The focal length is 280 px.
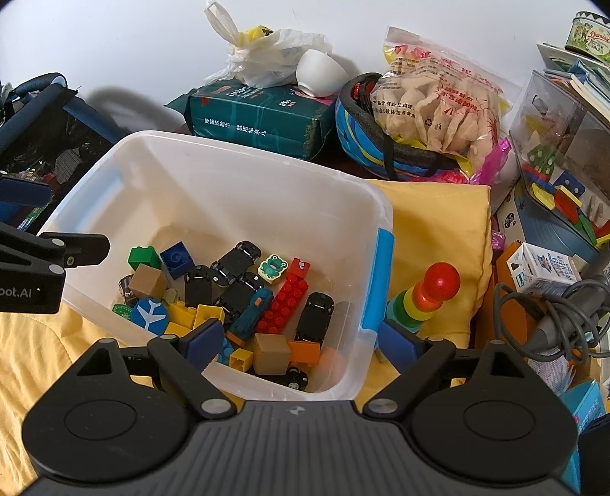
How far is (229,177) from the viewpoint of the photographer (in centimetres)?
25.2

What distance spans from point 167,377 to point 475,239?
13.25 inches

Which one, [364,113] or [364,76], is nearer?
[364,113]

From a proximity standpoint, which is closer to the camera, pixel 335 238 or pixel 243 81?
pixel 335 238

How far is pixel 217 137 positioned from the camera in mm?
478

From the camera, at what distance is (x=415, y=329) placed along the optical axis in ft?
0.835

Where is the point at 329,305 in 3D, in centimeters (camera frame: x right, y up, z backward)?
(2.7, -4.8, -28.2)

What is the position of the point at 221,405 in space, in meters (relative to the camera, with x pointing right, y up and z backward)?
(-0.018, -0.033, -0.056)

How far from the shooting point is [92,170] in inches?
7.89

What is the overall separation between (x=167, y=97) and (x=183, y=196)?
611mm

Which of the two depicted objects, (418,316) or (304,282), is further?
(304,282)

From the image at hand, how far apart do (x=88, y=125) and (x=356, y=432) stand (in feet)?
2.571

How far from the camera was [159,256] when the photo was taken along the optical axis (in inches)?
12.29

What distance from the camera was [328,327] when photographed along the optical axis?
275 millimetres

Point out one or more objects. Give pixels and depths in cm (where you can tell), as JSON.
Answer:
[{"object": "blue helmet", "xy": [381, 145], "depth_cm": 38.2}, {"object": "plastic bag", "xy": [266, 57], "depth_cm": 39.8}, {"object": "snack bag", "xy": [438, 107], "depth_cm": 32.4}, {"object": "frog eraser", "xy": [272, 266], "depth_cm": 30.4}, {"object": "grey cable", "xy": [577, 325]}, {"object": "yellow cloth", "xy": [438, 221], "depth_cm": 30.9}]

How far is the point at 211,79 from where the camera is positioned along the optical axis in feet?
1.461

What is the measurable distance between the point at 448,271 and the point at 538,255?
145 mm

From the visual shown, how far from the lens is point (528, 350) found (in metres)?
0.185
